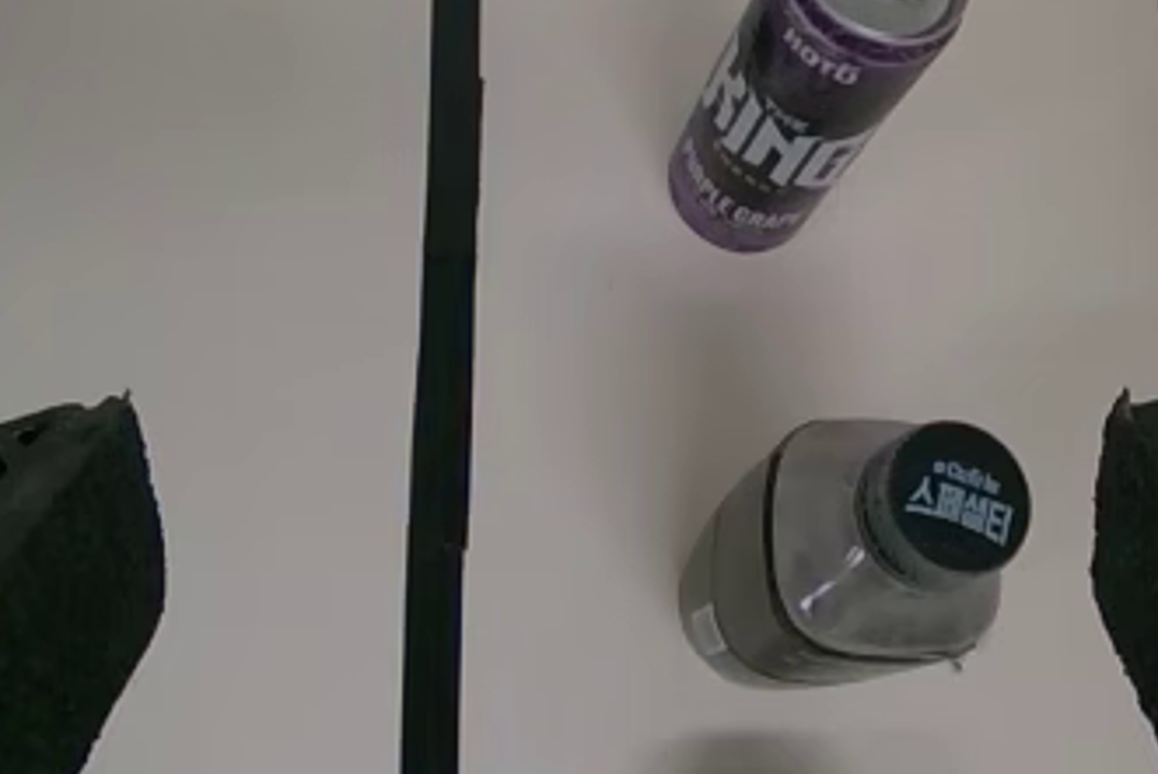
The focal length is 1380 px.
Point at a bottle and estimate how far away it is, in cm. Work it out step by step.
Position in the image: (851, 558)
Endpoints: (855, 422), (855, 677)
Size in pixels = 677 - 422 = 255 px
Physical size ≈ 7.0 cm
Distance from the camera = focal length × physical size / size in pixels = 1380 × 7.0 / 255 = 37.9 cm
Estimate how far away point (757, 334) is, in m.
0.515
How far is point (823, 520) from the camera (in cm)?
35.5
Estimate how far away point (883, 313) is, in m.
0.532
